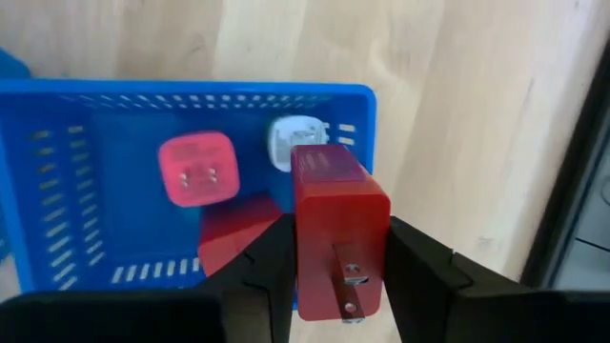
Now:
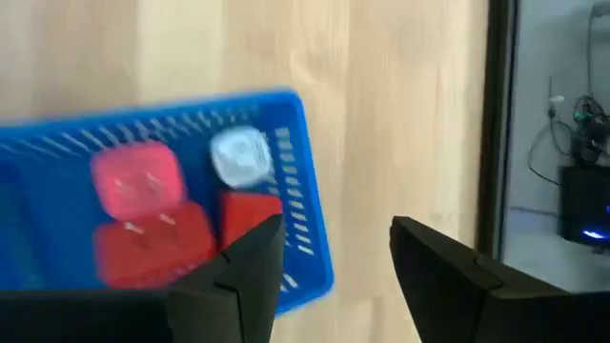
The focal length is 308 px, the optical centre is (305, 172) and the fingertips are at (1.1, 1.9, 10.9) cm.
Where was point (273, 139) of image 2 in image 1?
[335, 132]
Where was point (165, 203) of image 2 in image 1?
[221, 196]
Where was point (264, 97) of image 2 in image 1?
[338, 91]
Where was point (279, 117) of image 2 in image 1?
[348, 112]
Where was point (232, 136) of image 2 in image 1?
[293, 122]
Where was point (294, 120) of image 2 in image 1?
[364, 118]
